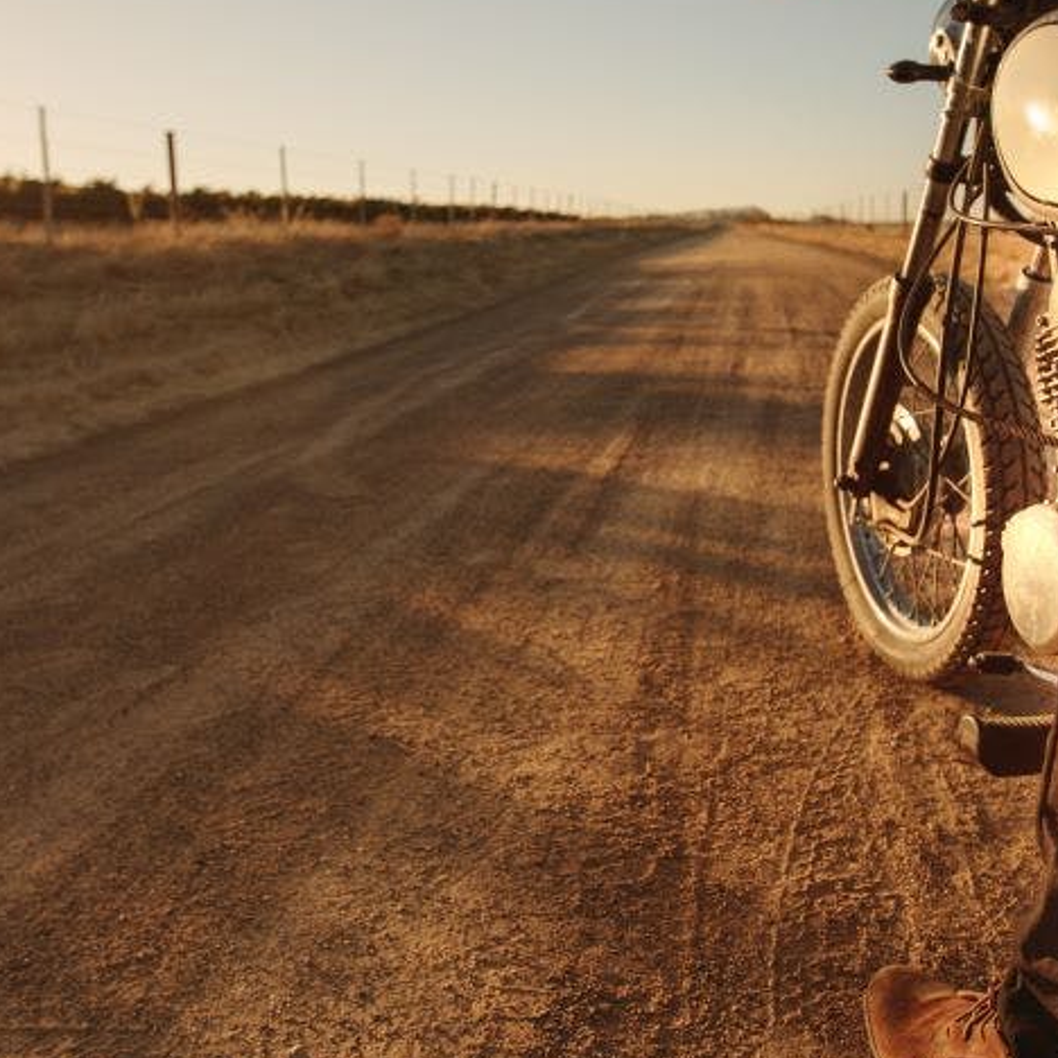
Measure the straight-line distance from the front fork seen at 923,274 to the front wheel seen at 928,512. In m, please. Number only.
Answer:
0.367
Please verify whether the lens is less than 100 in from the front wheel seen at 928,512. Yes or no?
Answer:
yes
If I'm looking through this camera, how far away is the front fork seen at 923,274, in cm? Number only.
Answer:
181.0
